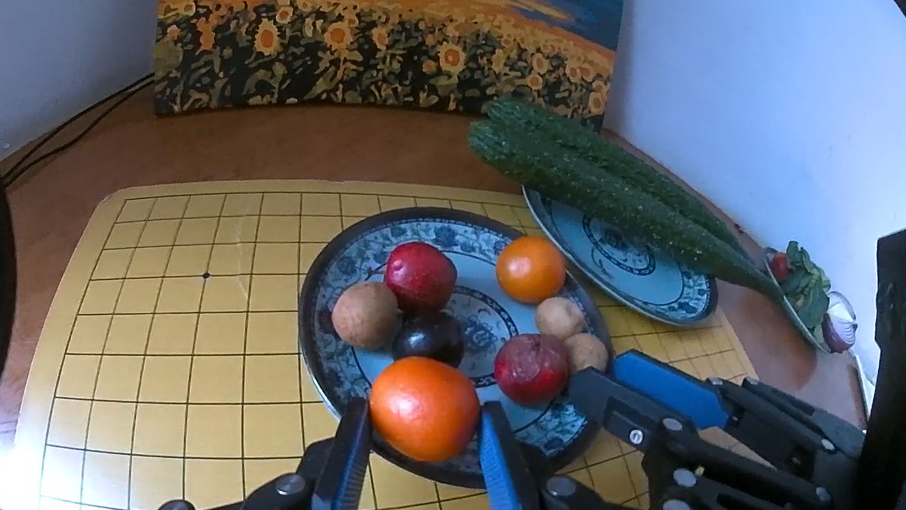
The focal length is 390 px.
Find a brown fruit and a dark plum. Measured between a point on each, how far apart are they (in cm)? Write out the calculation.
Brown fruit: pixel (585, 350), depth ≈ 16.0 cm
Dark plum: pixel (428, 336), depth ≈ 14.6 cm
Offset in the image plane ≈ 7.0 cm
Depth offset = 16.0 − 14.6 = 1.4 cm
Distance = √(offset in the image plane² + depth offset²) = √(7.0² + 1.4²) = 7.1 cm
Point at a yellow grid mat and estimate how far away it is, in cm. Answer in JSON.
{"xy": [183, 321], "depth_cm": 15.4}
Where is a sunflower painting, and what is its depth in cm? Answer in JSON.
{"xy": [387, 2], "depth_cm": 27.3}
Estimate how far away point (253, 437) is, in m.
0.13
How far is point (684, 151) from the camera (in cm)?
43.0
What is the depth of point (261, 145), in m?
0.26
